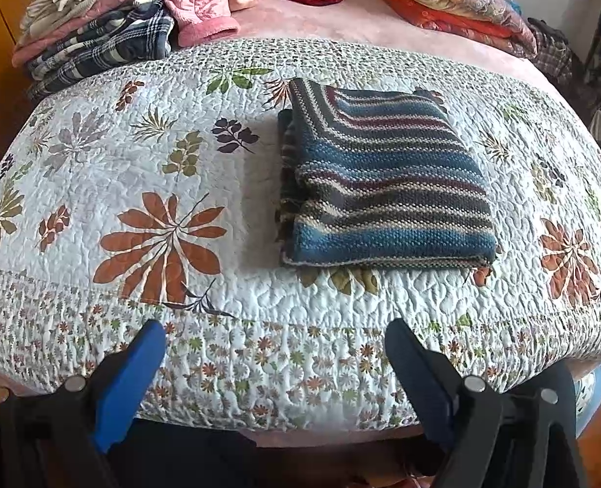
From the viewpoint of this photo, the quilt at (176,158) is 15 in away.
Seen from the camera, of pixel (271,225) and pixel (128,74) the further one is pixel (128,74).
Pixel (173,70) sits 20 in from the camera.
